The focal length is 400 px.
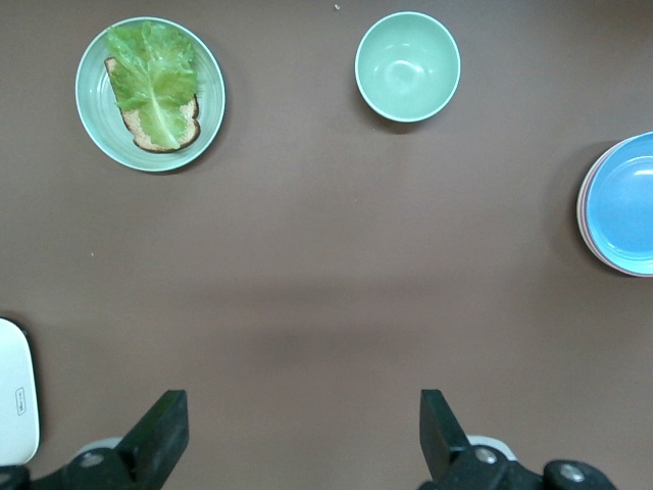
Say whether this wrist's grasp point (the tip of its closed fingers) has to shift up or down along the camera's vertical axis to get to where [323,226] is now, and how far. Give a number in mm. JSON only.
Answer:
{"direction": "up", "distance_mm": 96}

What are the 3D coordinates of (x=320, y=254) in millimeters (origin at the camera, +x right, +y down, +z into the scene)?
(-13, 8, 575)

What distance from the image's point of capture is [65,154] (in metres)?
0.56

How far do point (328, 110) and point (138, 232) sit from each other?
0.32m

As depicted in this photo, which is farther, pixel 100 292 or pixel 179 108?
pixel 100 292

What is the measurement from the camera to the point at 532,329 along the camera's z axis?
59.5 centimetres

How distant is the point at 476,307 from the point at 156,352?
0.49 metres

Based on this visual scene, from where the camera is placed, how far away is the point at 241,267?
22.74 inches

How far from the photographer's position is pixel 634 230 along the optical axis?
564 mm

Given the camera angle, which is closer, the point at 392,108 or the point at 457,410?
the point at 392,108

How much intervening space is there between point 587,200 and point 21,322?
2.736 ft

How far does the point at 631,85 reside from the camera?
21.80 inches

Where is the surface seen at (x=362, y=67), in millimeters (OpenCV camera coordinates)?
(44, -240, 520)

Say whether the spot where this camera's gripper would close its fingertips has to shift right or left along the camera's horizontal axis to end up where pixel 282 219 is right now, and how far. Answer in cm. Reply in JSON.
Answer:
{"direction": "left", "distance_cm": 5.8}

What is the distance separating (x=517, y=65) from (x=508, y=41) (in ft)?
0.12

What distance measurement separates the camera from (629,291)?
59.0 cm

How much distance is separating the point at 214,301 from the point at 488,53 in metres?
0.53

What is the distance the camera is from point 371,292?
584 mm

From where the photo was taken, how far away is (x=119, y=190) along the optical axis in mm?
565

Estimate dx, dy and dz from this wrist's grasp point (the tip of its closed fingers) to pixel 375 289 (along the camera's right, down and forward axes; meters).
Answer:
(0.078, -0.004, 0.419)

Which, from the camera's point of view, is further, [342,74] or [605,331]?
[605,331]

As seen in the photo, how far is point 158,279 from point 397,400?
40.3 centimetres

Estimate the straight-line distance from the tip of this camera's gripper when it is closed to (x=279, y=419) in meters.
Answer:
0.49

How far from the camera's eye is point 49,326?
0.59 m

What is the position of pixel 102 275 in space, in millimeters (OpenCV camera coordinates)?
(-335, 38, 579)
